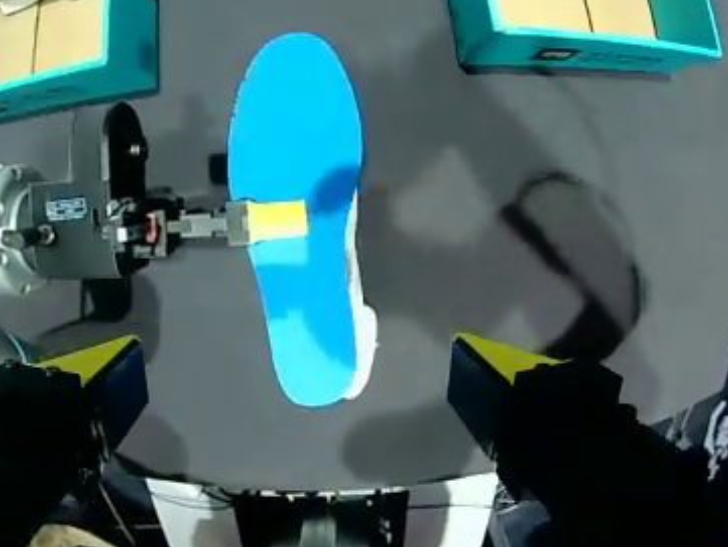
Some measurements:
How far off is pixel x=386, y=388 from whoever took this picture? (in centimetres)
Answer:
58.5
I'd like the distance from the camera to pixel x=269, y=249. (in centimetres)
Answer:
26.8
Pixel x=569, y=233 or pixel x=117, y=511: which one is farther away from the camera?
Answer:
pixel x=117, y=511
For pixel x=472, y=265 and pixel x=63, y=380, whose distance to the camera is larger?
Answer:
pixel x=472, y=265
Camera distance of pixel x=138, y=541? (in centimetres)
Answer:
143.2
